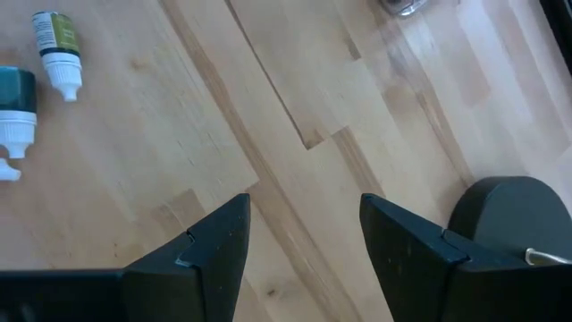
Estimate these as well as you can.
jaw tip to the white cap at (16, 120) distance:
16.3 centimeters
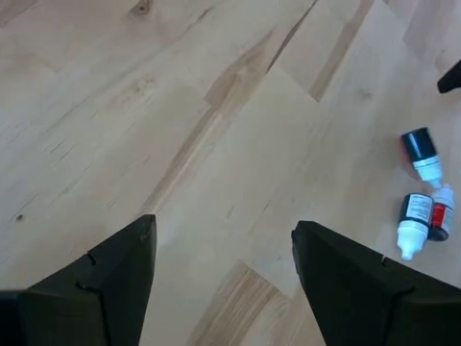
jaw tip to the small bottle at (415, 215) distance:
17.7 centimeters
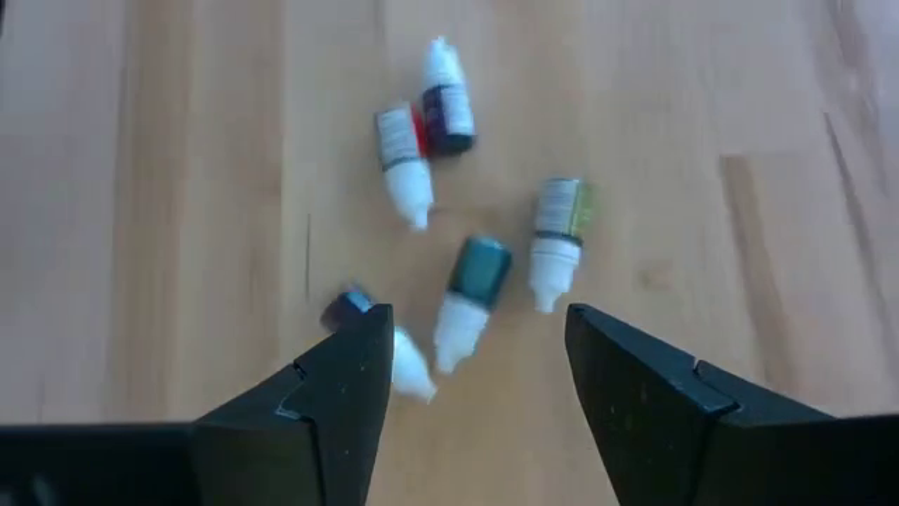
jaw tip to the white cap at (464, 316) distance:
4.8 centimeters
